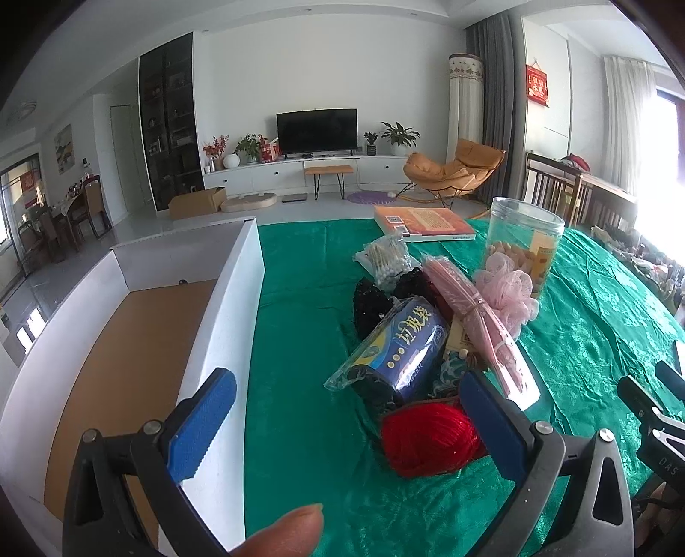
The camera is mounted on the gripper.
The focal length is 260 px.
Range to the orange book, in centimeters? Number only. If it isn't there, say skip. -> 54.4
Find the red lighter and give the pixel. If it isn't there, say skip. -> skip
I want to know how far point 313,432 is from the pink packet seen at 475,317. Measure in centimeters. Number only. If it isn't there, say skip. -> 18.6
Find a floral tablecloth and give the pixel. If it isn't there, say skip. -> skip
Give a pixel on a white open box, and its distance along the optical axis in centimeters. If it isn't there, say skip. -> 231,309, 23.3 cm
